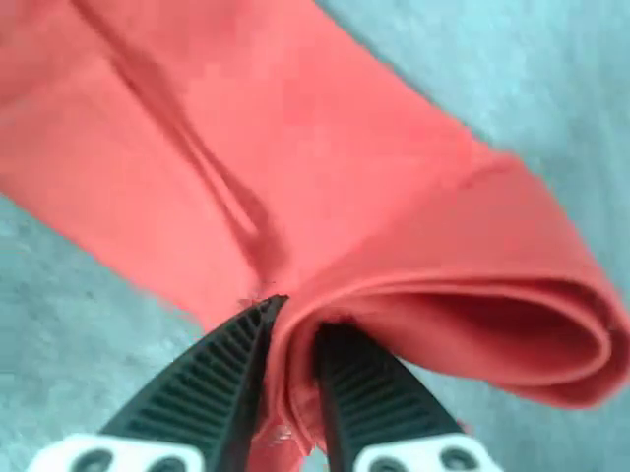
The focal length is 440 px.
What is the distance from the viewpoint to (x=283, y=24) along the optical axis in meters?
0.176

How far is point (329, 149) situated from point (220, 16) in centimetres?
6.7

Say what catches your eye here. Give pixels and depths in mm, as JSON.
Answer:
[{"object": "red shirt", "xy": [325, 197], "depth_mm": 192}]

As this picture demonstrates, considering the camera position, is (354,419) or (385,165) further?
(385,165)

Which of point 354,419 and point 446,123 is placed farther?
point 446,123

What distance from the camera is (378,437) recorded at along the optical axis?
8.1 cm

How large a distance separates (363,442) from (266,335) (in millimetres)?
46

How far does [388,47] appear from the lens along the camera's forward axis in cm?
18.9

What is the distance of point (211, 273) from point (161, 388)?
0.360 ft

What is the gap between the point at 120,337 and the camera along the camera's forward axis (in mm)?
214

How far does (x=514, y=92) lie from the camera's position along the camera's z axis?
0.197 m

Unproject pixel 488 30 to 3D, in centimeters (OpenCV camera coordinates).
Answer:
(7.0, -8.7, 18.9)

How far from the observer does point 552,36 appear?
0.191 meters

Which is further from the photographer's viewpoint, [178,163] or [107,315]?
[107,315]

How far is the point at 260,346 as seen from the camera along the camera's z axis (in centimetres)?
11.2

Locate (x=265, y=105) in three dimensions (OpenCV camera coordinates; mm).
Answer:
(-24, -54, 183)

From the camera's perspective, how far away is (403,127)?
187 mm

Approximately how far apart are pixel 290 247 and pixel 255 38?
0.086 m
